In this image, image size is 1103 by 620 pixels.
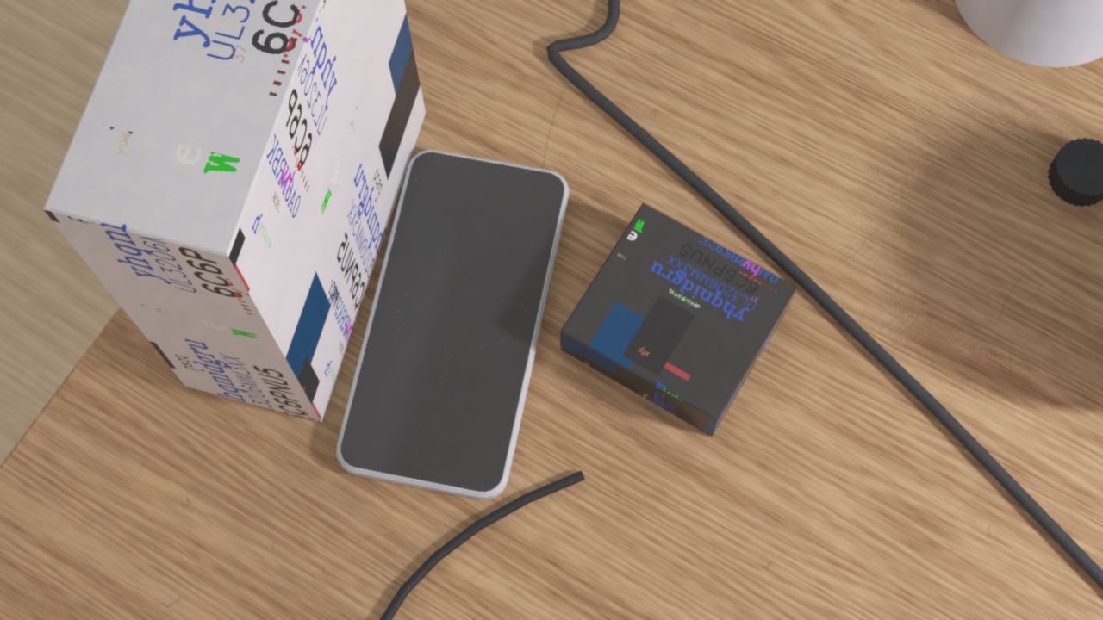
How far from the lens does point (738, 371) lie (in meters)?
0.653

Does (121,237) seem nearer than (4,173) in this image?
Yes

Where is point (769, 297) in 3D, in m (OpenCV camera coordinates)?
(0.093, -0.005, 0.664)

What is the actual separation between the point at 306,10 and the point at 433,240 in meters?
0.190

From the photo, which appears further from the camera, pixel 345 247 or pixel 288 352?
pixel 345 247

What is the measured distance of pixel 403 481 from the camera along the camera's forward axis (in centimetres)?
65.9

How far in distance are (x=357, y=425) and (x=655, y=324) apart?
0.135 m

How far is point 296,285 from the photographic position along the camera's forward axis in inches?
22.74

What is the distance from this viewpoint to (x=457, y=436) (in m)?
0.664

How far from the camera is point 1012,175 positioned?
711 millimetres

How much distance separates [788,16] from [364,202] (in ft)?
0.760

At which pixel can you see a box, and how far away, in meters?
(676,319), 0.661 meters

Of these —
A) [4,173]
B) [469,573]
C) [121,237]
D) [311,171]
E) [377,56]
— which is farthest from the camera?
[4,173]

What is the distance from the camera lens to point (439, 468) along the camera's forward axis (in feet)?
2.163

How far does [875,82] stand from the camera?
28.65 inches

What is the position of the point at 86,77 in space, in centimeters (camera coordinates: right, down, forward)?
(-50.5, -25.2, 169.0)

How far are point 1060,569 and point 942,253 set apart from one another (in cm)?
14.7

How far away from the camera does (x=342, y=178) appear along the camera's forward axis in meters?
0.605
